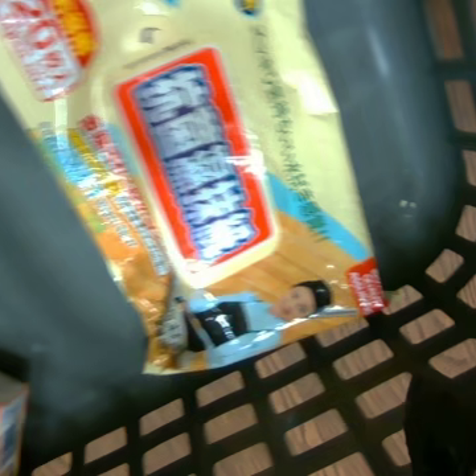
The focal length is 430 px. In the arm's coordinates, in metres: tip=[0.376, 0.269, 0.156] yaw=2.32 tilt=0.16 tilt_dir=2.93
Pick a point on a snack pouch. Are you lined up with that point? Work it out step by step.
Snack pouch: pixel (168, 93)
Spot straight below the gripper: (160, 237)
Offset right in the picture ≈ 0.004 m
Offset up in the picture ≈ 0.059 m
Picture right, in the arm's axes = (cos(yaw), sin(yaw)) = (cos(2.32), sin(2.32)) = (-0.681, 0.732)
Picture up, in the arm's axes = (-sin(yaw), cos(yaw)) = (-0.732, -0.681)
Move = offset right * picture right + offset up * picture up = 0.004 * (-0.681, 0.732) + 0.059 * (-0.732, -0.681) = (-0.046, -0.037) m
Target = tip + move = (0.376, 0.269) + (-0.046, -0.037) = (0.330, 0.232) m
Distance to move = sqrt((-0.046)^2 + (-0.037)^2) = 0.059 m
Lined up (within 0.02 m)? 0.059 >= 0.02, so no
